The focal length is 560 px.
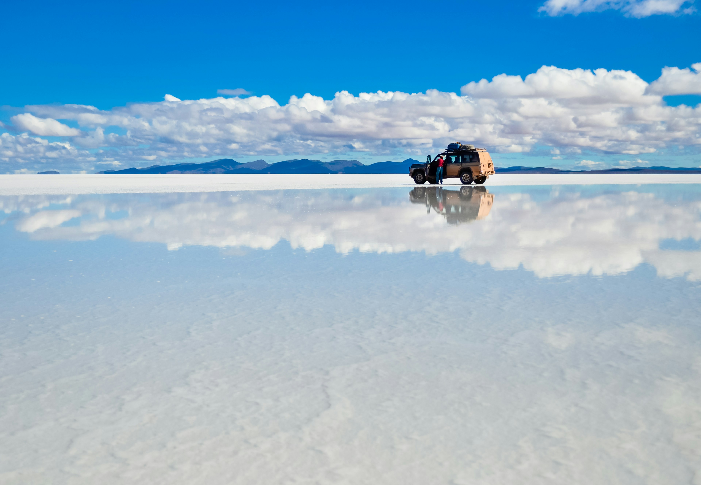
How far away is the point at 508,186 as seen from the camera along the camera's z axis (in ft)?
125

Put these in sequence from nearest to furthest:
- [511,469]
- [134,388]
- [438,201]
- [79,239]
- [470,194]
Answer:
[511,469] < [134,388] < [79,239] < [438,201] < [470,194]

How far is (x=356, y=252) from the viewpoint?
9094 millimetres

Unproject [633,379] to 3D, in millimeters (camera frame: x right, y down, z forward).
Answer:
(1856, 895, 3699)

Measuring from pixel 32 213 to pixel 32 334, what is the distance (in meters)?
13.7

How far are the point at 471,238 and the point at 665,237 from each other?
3.67m

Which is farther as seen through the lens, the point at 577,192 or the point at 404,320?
the point at 577,192

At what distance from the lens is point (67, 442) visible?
2.93 meters

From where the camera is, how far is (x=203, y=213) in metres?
16.3

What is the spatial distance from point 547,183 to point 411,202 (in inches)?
1276

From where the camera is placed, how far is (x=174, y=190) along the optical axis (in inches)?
1267

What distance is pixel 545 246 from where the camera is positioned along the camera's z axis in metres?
9.45

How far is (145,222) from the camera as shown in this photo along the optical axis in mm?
13773

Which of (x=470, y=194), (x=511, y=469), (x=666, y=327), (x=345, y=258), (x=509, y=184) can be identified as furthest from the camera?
(x=509, y=184)

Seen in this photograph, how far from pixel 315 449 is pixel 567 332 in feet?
9.15

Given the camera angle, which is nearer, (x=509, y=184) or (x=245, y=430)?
(x=245, y=430)

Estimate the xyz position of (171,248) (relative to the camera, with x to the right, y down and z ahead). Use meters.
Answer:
(-3.03, 0.10, 9.55)

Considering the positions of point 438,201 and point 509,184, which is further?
point 509,184

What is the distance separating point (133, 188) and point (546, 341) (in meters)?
36.0

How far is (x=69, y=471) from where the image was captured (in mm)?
2670

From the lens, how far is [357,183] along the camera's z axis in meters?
47.3

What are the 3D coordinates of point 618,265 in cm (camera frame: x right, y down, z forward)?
(370, 31, 780)

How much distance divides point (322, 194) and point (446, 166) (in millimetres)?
9450
